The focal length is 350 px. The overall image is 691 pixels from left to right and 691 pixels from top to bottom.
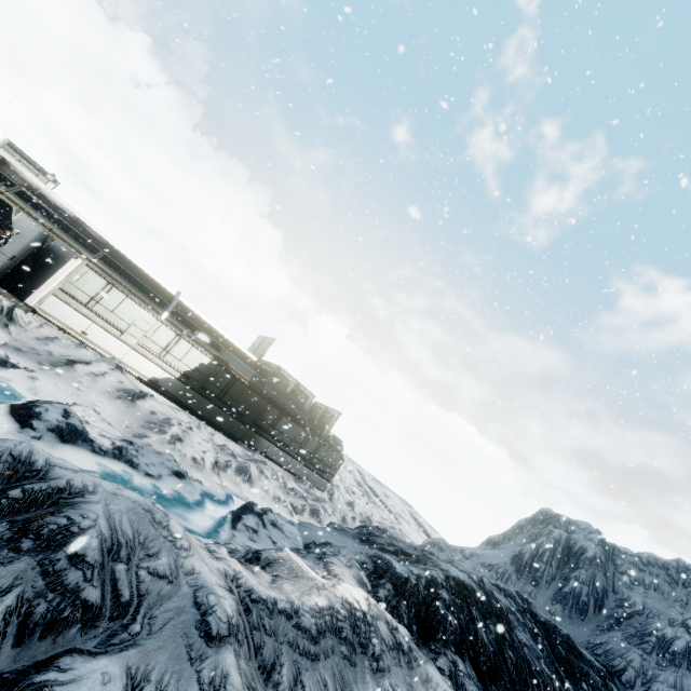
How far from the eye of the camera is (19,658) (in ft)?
7.37

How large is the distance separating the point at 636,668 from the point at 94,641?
91.2ft

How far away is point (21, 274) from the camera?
547 inches

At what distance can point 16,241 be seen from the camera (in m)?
13.4

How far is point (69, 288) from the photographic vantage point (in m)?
14.6

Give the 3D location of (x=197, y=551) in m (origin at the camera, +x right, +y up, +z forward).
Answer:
(-1.70, -2.36, 3.96)

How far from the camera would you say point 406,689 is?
579 centimetres

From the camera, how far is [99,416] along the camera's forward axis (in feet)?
34.9

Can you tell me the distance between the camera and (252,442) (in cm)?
1967

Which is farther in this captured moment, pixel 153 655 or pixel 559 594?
pixel 559 594

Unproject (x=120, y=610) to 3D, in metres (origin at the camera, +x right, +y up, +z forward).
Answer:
(-1.80, -2.12, 2.76)

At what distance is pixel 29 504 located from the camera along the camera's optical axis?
10.0 feet

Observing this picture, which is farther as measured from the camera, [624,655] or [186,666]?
[624,655]

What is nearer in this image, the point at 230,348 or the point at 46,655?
the point at 46,655

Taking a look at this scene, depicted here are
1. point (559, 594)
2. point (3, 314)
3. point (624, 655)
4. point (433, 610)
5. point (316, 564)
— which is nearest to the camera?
point (316, 564)

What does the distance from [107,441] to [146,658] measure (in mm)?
7929

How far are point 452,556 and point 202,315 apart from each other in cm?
2773

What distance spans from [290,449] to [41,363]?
13.3 m

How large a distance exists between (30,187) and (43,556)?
765 inches

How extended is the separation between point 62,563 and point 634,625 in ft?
102

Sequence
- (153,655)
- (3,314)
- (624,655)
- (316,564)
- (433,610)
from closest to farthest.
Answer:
(153,655) < (316,564) < (433,610) < (3,314) < (624,655)

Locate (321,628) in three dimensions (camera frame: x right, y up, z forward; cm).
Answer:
(-31, -357, 435)

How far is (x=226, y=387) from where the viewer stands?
18.6 m
